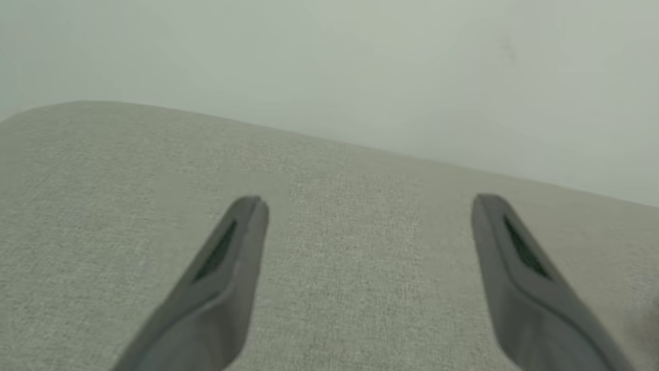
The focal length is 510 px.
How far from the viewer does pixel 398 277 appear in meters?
0.289

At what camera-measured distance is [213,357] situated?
79 mm

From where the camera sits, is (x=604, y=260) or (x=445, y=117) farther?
(x=445, y=117)

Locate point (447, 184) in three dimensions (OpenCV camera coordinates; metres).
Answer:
(0.091, 0.000, 0.398)

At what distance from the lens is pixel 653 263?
1.138ft

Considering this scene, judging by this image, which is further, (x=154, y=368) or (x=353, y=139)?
(x=353, y=139)

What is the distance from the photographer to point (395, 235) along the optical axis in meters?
0.324

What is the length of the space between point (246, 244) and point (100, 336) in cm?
17.4

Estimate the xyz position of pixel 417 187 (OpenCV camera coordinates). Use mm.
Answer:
(66, 1, 389)

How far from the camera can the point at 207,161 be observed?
372 millimetres

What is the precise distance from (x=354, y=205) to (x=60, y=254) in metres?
0.171

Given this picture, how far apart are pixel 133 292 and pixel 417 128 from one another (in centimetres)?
45.1

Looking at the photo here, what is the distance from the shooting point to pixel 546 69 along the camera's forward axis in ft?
1.925

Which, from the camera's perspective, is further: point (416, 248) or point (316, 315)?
point (416, 248)

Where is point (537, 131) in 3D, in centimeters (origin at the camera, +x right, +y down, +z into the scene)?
(25.7, -6.6, 62.7)

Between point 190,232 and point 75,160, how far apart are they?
0.376ft

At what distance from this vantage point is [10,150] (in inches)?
14.10

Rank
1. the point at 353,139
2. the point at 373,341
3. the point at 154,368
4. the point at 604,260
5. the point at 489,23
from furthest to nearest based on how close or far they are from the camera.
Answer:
the point at 353,139 > the point at 489,23 > the point at 604,260 > the point at 373,341 > the point at 154,368

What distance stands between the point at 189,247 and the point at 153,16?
0.413m

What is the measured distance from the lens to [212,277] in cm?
8.3

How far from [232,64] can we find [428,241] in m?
0.391

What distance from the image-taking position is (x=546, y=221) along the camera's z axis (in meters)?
0.375

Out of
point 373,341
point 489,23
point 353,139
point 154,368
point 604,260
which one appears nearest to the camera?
point 154,368
